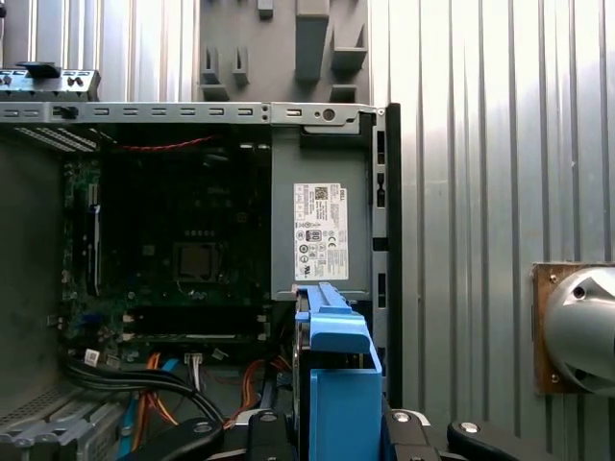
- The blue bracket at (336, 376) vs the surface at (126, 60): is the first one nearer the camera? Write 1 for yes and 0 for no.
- 1
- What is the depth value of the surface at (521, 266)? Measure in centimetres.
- 46.7 centimetres
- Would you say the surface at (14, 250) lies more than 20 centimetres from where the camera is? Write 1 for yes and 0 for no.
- 1
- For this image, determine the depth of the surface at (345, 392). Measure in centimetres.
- 11.0 centimetres
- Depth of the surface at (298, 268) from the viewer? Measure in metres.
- 0.302 metres
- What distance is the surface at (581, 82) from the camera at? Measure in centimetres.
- 47.9 centimetres
